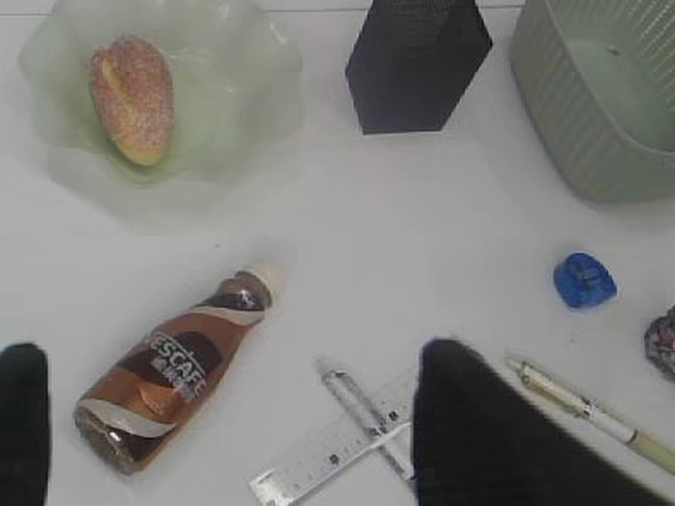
[request] What is the depth value of the bottle?
[reply] 19.8 inches
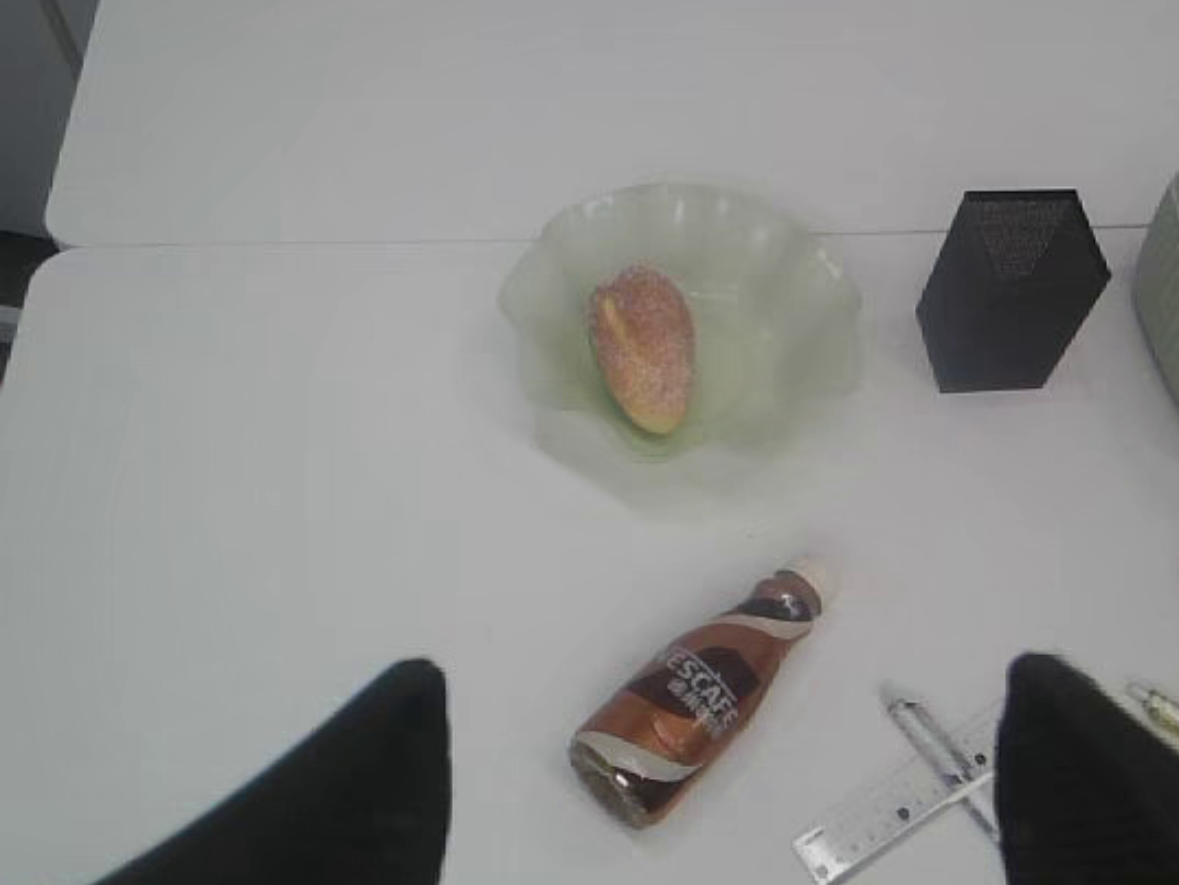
[request] What is the depth value of the bottle?
[reply] 19.8 inches
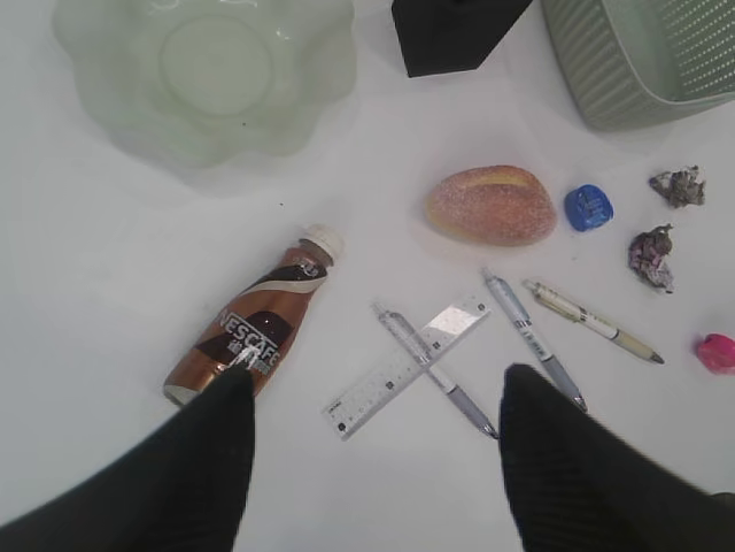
[request] What is the depth value of the bottle seen at x=254, y=332?
[reply] 15.2 inches
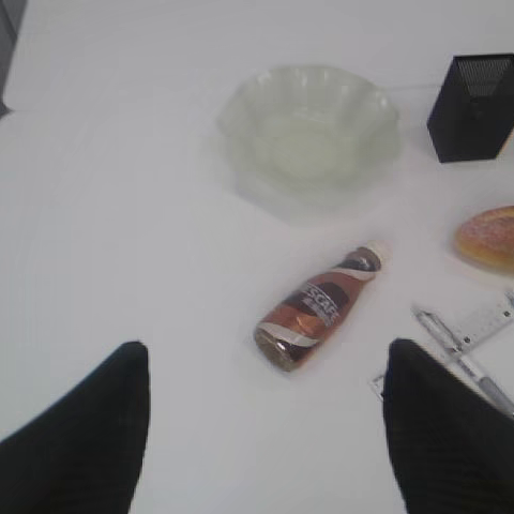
[request] What is the depth value of the golden-brown oval bread?
[reply] 20.9 inches
